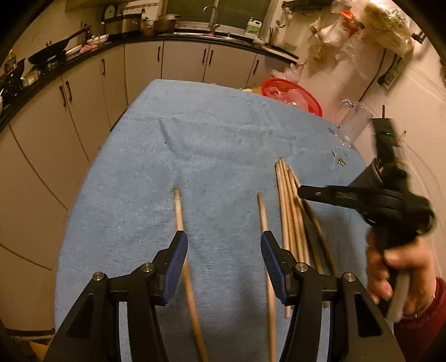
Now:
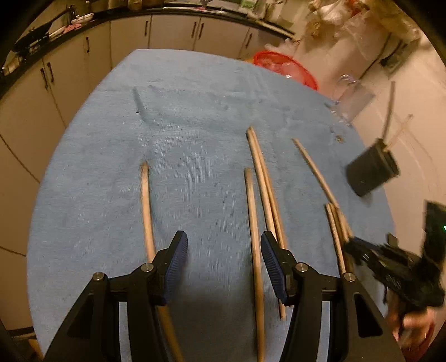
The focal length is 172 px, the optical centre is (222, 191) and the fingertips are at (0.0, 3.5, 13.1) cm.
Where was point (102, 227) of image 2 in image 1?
[138, 239]
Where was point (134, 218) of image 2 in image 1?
[167, 233]
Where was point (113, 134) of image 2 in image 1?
[144, 161]
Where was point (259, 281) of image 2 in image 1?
[270, 294]
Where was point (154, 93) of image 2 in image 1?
[177, 125]
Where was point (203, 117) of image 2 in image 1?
[221, 149]
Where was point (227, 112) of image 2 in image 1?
[241, 144]
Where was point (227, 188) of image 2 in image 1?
[243, 211]
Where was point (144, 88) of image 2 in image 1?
[168, 120]
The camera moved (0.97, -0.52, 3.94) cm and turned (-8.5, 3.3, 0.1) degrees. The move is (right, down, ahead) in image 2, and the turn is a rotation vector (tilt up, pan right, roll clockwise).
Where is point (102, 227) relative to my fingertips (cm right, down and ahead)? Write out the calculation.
In image 1: (138, 239)
Lens distortion: too large to triangulate
Depth by eye ≈ 12.8 cm
Right of the camera ≈ -11.2 cm
Down from the camera ≈ 3.3 cm
From the fingertips = (right, down, depth) - fingertips = (-11.2, 3.3, 12.8) - (0.0, 3.5, 13.1) = (-11.2, -0.2, -0.3) cm
Between the fingers? no
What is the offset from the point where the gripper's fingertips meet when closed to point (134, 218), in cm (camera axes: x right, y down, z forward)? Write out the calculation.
In image 1: (167, 233)
Lens distortion: too large to triangulate
Depth by eye ≈ 14.2 cm
Right of the camera ≈ -8.2 cm
Down from the camera ≈ 2.5 cm
From the fingertips = (right, down, depth) - fingertips = (-8.2, 2.5, 14.2) - (0.0, 3.5, 13.1) = (-8.2, -1.0, 1.1) cm
Between the fingers? no
